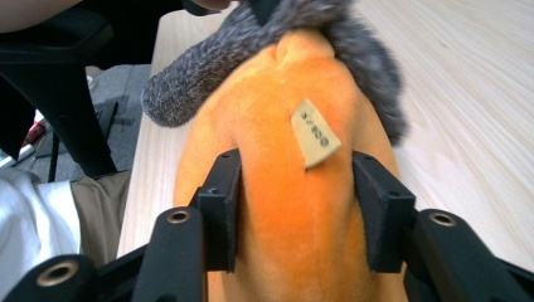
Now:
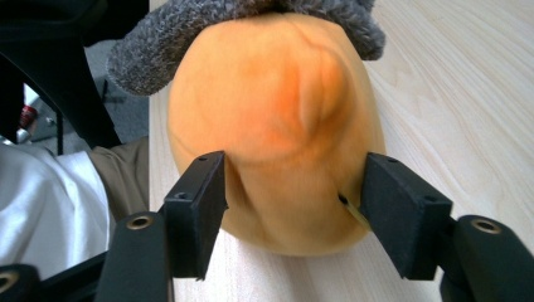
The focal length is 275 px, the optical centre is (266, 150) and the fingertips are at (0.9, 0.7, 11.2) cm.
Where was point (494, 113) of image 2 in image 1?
[523, 178]
